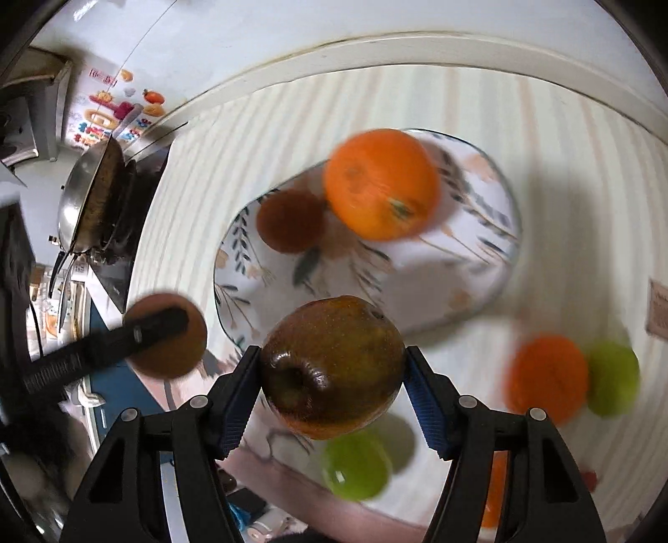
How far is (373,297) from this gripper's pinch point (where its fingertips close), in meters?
0.080

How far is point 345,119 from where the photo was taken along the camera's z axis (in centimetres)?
24.4

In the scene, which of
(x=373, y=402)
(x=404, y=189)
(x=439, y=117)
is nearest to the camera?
(x=373, y=402)

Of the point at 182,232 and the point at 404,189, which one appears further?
the point at 182,232

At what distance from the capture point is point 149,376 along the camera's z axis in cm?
12.5

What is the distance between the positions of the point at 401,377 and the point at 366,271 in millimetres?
119

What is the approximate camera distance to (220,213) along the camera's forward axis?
30.9 cm

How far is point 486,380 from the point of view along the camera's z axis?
15.7 cm

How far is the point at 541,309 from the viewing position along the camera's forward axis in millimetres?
145

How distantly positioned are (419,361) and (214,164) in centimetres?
39.2

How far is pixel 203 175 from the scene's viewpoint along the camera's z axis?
349 millimetres

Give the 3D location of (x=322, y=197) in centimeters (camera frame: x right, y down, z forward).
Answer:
(-0.8, -7.2, 20.7)

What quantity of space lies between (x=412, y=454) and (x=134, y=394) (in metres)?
1.537

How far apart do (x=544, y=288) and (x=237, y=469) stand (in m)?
0.370

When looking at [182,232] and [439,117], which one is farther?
[182,232]

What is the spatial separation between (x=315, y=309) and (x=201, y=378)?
274 mm

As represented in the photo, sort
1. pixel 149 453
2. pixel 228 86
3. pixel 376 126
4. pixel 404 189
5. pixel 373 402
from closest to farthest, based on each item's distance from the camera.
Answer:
pixel 149 453 → pixel 373 402 → pixel 404 189 → pixel 376 126 → pixel 228 86

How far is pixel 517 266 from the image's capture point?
0.158 m

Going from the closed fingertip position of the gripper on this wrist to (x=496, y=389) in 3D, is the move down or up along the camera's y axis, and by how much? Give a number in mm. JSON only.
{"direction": "down", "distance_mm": 41}

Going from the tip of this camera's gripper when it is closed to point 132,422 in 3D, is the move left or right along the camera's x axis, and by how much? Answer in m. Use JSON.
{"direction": "left", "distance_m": 0.062}

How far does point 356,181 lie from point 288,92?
283 mm

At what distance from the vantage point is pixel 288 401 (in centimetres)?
8.9

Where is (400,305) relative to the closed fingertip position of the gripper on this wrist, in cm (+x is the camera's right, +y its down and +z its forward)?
(4.9, -2.1, 5.5)

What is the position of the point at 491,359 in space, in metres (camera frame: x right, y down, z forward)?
(0.117, 0.055, 0.158)

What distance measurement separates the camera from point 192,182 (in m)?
0.362

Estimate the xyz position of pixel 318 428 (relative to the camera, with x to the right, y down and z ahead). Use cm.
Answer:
(-0.5, 5.5, 8.7)

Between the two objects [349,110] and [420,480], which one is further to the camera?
[349,110]
